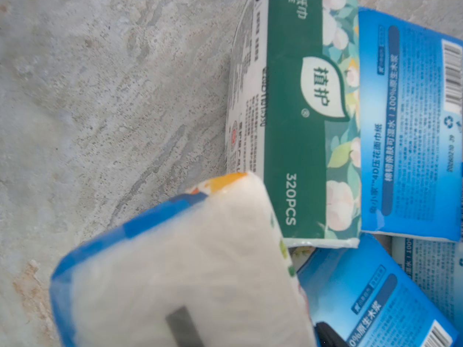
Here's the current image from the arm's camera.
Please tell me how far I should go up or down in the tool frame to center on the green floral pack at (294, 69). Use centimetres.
Go 8.3cm up.
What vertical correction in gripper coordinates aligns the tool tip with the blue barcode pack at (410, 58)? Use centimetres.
It's 8.7cm up.
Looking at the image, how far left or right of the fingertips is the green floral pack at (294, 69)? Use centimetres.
Maybe 3.6cm right.
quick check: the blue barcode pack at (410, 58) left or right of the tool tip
Going by the photo, right.
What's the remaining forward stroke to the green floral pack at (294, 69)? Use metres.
0.068m ahead.
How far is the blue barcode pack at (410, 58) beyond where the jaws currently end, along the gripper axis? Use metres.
0.110m along the approach axis.
